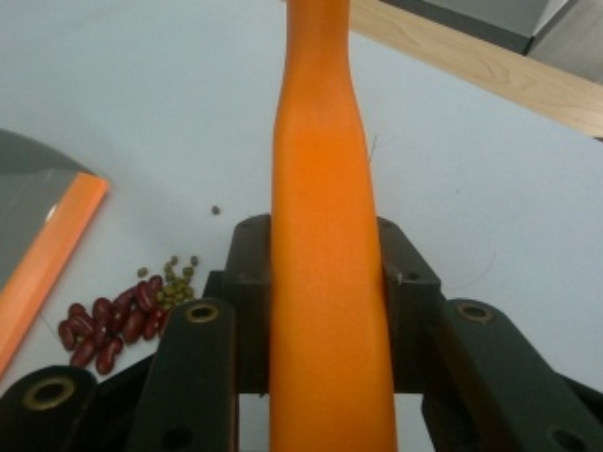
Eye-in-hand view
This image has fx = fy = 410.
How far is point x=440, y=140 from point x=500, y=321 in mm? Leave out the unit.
211
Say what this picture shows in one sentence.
A black gripper holds a long orange handle above a pale surface, with a small pile of dark red beans and little green beans to the left.
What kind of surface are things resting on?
They are on a smooth, pale surface that looks white or light grey.
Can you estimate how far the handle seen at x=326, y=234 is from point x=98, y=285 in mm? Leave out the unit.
149
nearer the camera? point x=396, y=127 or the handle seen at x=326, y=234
handle seen at x=326, y=234
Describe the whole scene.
A black gripper with metal-ringed holes grips a smooth orange handle that runs up the middle of the view. To the left, dark red beans and small green beans lie in a pile on a pale surface, near a grey object with an orange edge that looks like a dustpan. A light wooden strip crosses the top right corner.
